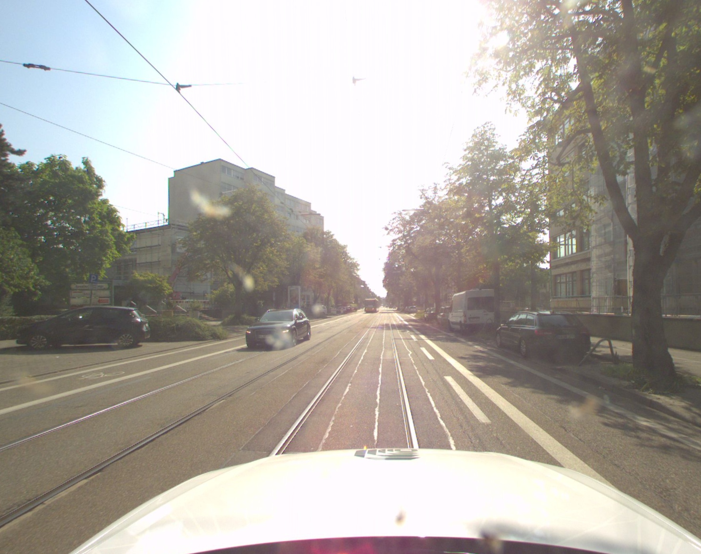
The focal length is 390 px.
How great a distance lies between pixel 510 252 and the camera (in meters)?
17.7

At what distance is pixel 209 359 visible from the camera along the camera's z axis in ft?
38.5

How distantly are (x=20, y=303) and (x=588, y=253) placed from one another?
4231cm

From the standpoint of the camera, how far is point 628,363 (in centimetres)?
756

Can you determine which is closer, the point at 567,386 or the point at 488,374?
the point at 567,386

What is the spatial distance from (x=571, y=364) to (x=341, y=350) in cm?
713

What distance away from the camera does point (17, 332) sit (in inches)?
706

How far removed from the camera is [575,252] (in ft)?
117

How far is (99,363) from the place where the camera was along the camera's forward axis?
11.4 m

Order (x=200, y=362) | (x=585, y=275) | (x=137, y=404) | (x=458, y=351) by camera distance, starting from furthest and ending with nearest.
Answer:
1. (x=585, y=275)
2. (x=458, y=351)
3. (x=200, y=362)
4. (x=137, y=404)

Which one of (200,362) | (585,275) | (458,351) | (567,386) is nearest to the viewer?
(567,386)

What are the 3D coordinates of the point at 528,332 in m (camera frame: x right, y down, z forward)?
(5.32, 1.63, 11.00)

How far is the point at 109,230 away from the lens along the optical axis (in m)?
32.5

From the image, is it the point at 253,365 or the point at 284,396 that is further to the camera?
the point at 253,365

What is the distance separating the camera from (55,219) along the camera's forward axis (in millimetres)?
32074

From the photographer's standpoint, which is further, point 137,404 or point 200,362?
point 200,362

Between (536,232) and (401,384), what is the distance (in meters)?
13.7

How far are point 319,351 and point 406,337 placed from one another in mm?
6866

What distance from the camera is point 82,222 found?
1203 inches

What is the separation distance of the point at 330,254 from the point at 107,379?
2080 inches

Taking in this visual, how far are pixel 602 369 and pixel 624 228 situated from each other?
3.04m

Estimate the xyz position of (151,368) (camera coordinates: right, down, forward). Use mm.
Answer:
(-5038, 2343, 10213)

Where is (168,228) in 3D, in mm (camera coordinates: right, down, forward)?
(-22043, -5717, 49949)
